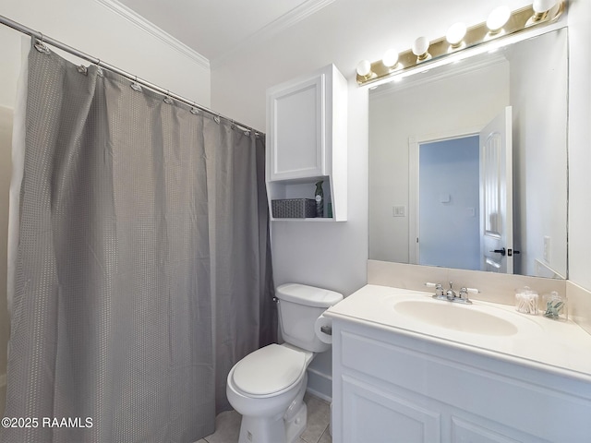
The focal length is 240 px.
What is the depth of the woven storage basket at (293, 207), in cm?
151.0
